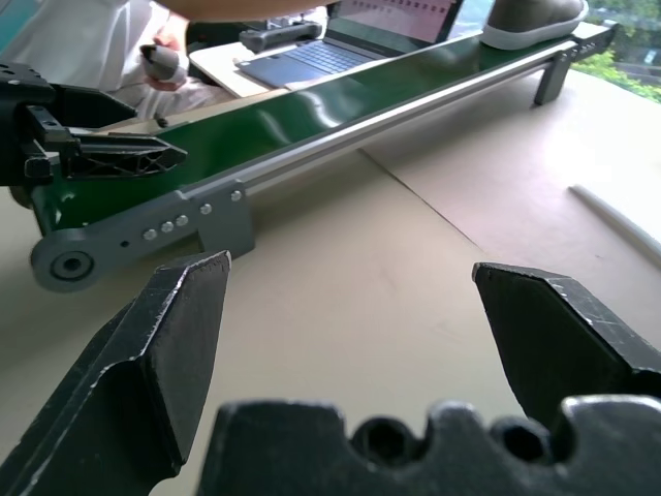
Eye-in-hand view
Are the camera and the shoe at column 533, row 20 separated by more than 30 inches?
No
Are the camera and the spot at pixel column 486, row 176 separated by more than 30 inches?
No
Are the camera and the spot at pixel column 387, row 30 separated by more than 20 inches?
Yes
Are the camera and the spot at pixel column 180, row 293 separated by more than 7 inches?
No
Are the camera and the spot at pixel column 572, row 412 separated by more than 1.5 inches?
Yes
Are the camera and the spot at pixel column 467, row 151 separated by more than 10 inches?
Yes
